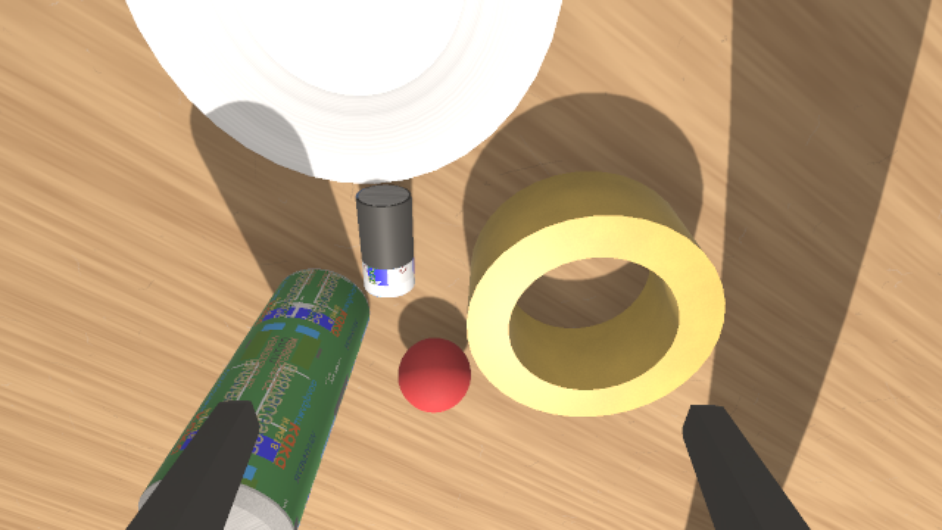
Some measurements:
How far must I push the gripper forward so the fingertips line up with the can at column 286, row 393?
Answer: Still 5.2 centimetres.
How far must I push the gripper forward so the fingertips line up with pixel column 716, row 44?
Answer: Still 14.1 centimetres.
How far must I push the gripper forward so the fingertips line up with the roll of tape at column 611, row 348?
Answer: Still 11.4 centimetres.
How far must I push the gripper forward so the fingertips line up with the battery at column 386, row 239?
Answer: Still 11.6 centimetres.
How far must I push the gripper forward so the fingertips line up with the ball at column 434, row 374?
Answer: Still 10.3 centimetres.
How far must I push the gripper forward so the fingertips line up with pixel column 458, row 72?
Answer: Still 13.5 centimetres.
